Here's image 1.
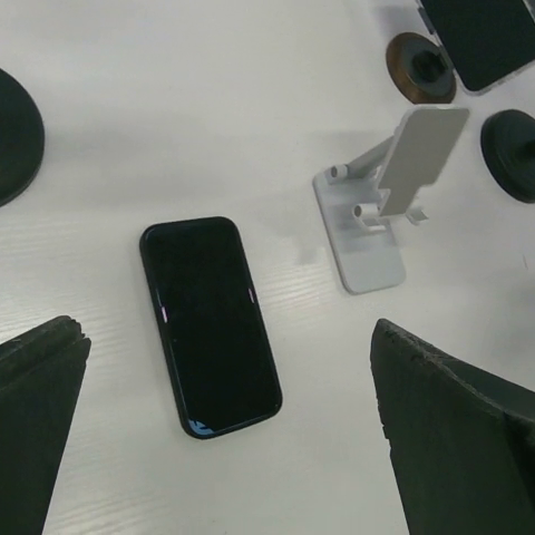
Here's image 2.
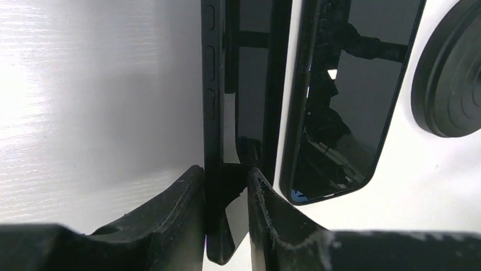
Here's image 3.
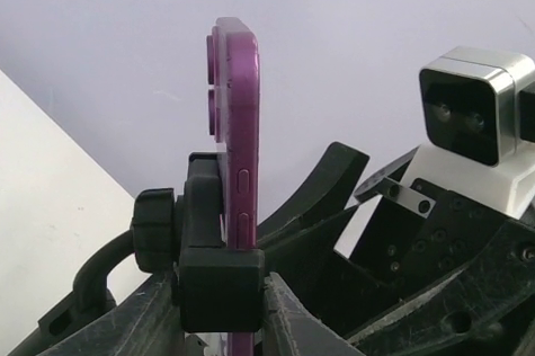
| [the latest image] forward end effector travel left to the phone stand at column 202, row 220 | 1cm |
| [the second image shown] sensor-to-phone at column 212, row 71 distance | 10cm |
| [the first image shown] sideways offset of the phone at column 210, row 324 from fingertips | 2cm left |
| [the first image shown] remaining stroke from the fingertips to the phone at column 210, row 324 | 10cm |
